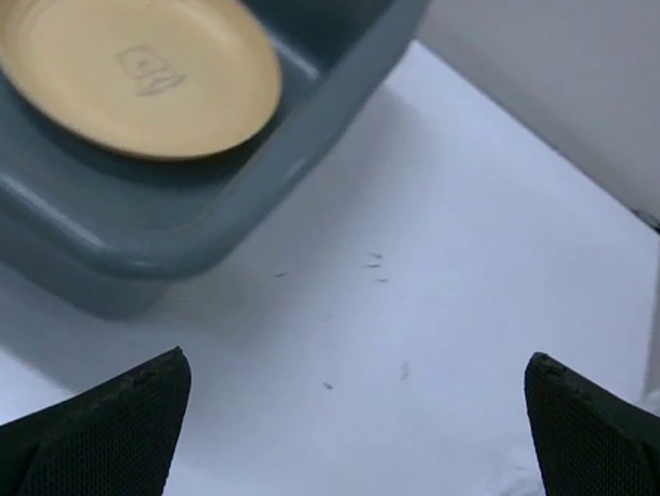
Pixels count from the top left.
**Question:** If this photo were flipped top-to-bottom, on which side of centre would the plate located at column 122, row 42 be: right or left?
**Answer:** left

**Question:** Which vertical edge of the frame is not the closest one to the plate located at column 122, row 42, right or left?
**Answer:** right

